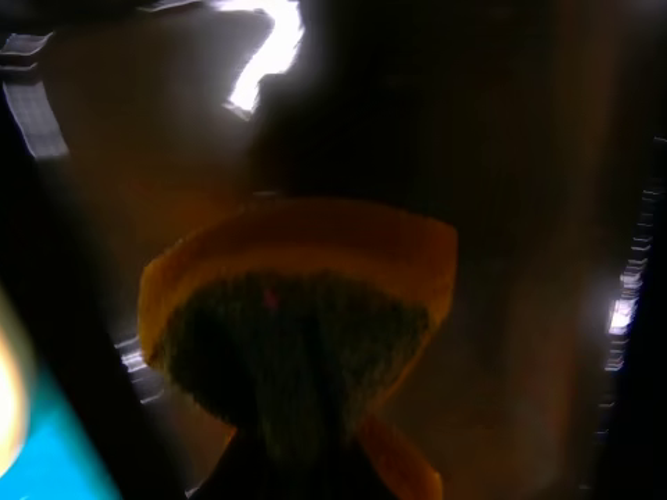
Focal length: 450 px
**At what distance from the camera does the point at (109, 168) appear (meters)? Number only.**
0.129

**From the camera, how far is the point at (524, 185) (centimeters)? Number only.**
13.4

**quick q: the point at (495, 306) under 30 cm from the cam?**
Yes

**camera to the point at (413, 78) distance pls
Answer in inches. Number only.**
4.7

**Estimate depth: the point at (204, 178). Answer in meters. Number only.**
0.132

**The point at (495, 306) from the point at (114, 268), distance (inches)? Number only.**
5.0

